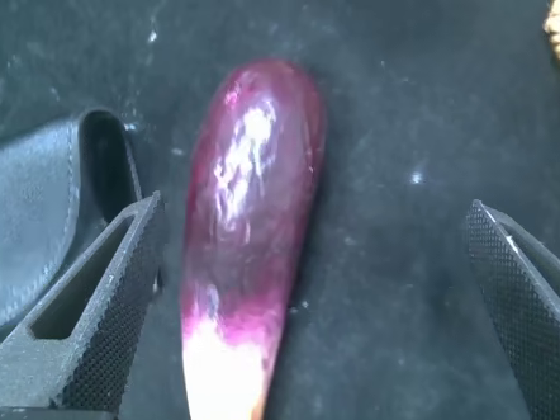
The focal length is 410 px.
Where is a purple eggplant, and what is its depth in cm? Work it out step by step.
Position in the image: (247, 241)
Opposite edges: (183, 243), (296, 266)
Apparent size = √((296 − 183)² + (266 − 243)²) = 115 px
Actual size ≈ 4.0 cm
Distance = focal length × actual size ÷ apparent size = 410 × 4.0 ÷ 115 = 14.3 cm
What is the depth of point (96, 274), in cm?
9.4
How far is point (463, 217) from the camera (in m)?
0.171
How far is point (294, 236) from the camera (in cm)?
14.2
